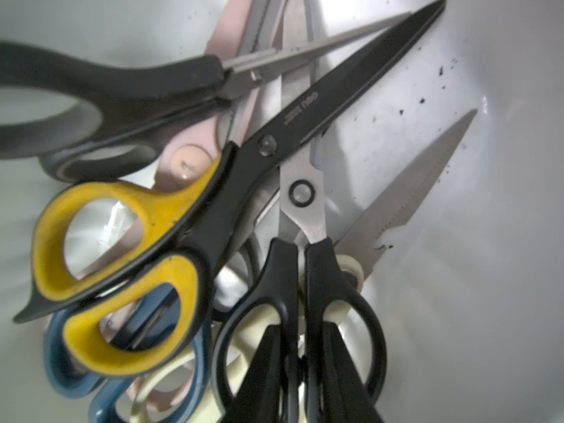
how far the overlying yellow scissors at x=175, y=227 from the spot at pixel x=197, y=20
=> ~8.0 cm
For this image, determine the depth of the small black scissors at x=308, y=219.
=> ~9.1 cm
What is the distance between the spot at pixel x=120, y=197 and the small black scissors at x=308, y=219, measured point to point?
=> ~6.8 cm
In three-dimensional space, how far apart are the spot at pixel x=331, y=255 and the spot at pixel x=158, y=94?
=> ~7.4 cm
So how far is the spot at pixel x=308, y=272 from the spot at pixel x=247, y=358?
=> ~4.1 cm
